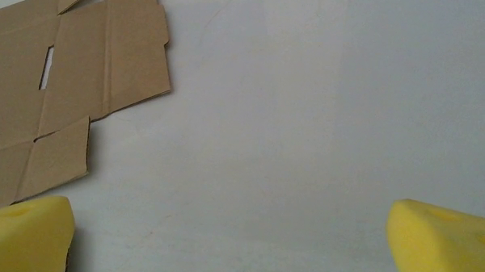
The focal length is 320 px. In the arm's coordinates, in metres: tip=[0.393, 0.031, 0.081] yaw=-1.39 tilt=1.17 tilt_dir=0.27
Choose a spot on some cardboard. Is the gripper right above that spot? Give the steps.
Cardboard: pixel (27, 131)
Where the gripper would land: (256, 266)
Error right in the picture ≈ -0.162 m
Error up in the picture ≈ 0.094 m
Picture right, in the arm's axes = (cos(yaw), sin(yaw)) = (cos(-1.39), sin(-1.39)) = (0.180, -0.984)
Picture up, in the arm's axes = (-sin(yaw), cos(yaw)) = (0.984, 0.180)
Move = error right · picture right + error up · picture up = -0.162 · (0.180, -0.984) + 0.094 · (0.984, 0.180) = (0.063, 0.176) m
Target = tip + move = (0.393, 0.031) + (0.063, 0.176) = (0.456, 0.207) m
Length of the move = √(0.063² + 0.176²) = 0.187 m
Lined up (within 0.02 m)? 0.187 ≥ 0.02, so no
